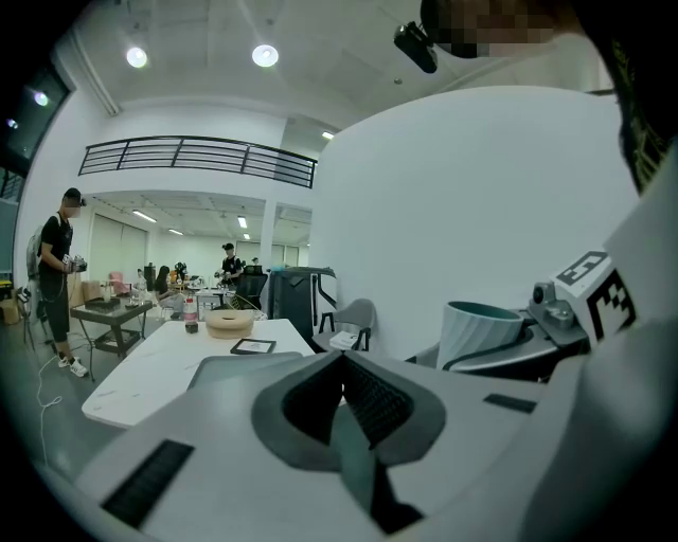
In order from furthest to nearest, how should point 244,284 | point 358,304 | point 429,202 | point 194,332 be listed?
point 244,284 → point 358,304 → point 429,202 → point 194,332

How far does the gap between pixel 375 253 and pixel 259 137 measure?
386.3cm

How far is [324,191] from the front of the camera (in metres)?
2.647

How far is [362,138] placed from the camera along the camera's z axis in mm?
1703

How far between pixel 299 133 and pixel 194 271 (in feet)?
19.513

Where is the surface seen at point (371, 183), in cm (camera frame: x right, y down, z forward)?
(33.2, -95.7, 154.5)

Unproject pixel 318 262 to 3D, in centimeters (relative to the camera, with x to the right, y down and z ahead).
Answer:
(-35.7, -19.9, 263.2)

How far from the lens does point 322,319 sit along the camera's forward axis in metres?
1.531

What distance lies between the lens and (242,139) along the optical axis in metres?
2.573

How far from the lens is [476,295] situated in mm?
717

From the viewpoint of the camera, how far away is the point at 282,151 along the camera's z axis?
2.915m

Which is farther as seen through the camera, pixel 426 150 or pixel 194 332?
pixel 426 150

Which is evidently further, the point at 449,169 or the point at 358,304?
the point at 358,304

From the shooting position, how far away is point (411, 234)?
1.118 metres

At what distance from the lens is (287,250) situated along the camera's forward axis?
6061 millimetres

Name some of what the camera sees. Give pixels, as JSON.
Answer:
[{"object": "cup", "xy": [479, 330]}]

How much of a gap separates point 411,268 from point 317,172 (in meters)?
3.099

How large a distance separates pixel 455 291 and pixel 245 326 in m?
1.125
